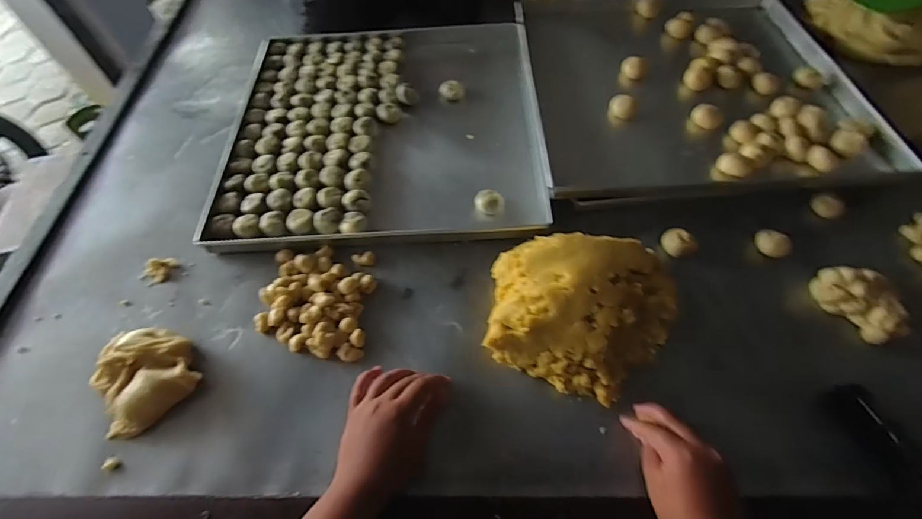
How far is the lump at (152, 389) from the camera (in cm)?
54.1
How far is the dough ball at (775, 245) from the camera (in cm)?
60.3
